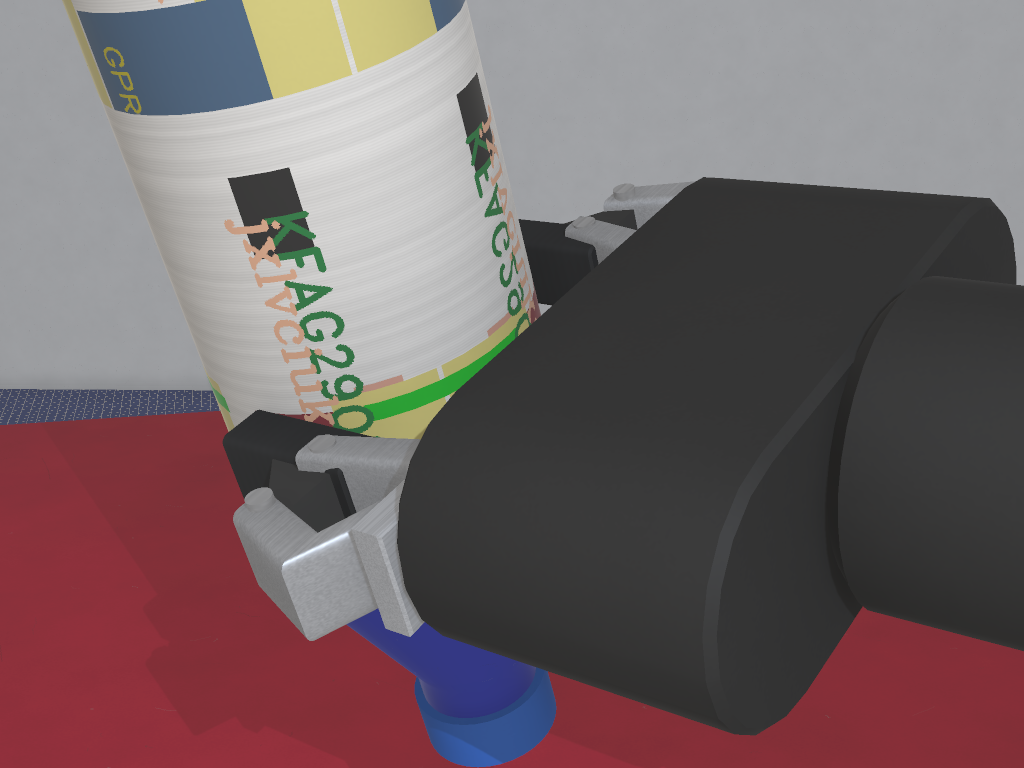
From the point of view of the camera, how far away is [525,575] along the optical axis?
0.188 m

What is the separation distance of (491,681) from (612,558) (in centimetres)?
12.7

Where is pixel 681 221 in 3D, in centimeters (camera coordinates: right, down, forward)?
(2.9, -2.8, 23.9)

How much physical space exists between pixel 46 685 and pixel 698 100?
2.619m

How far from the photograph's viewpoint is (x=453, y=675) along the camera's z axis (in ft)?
0.958

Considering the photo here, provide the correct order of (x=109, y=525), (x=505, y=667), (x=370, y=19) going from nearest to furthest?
(x=370, y=19), (x=505, y=667), (x=109, y=525)

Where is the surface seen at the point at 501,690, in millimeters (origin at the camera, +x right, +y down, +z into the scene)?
(-2, 66, 302)

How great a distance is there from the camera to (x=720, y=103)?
9.788 ft

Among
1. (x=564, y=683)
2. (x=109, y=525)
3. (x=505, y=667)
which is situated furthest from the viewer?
(x=109, y=525)

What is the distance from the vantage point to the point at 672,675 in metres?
0.179

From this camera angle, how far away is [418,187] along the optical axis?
227 millimetres

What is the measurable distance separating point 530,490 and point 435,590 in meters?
0.023

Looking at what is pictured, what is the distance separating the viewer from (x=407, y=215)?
0.227 m

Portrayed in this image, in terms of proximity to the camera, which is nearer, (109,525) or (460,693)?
(460,693)

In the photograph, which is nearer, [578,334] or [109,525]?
[578,334]

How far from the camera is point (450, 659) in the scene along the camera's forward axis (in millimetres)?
285

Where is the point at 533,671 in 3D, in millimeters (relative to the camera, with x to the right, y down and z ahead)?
(5, 63, 310)

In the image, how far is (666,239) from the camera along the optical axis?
0.770 feet

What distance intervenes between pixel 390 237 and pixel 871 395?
83mm

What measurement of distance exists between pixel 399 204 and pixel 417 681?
0.133 meters

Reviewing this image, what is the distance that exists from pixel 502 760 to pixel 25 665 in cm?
30.1

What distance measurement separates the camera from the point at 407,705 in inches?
20.31

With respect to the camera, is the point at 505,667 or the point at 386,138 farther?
the point at 505,667
